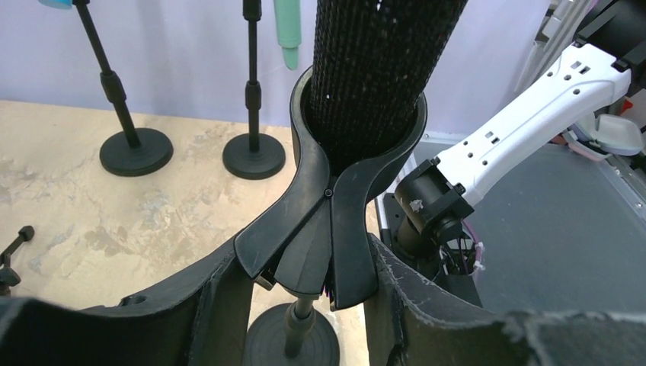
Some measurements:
How far into the scene is the spot at (x=401, y=256), counting from the camera in cm? No need to be exact.

I'd say 47 cm.

Compute the depth of the spot at (x=377, y=261) in camera coordinates. [cm] No need to be exact.

The depth is 11 cm.

If I'm looking through this camera, how far away is the spot at (x=600, y=139) in cm? No need to be exact.

The camera is 70 cm from the spot at (x=600, y=139).

What's the as-the-crow-flies distance from the spot at (x=15, y=252) to the spot at (x=528, y=190) in cm? No need to be exact.

~81 cm

What's the depth to the spot at (x=231, y=17) in cm? No need to be exact.

It's roughly 54 cm from the lens.

What is the distance between the camera and the spot at (x=15, y=252) in cm? No need to be exact.

41 cm or so.

How far into the scene is the spot at (x=528, y=190), counting from the camera in cm? No need to be exact.

It's about 62 cm away.

Report the depth value at the spot at (x=580, y=230). [cm] No need to be exact.

Maybe 56 cm.

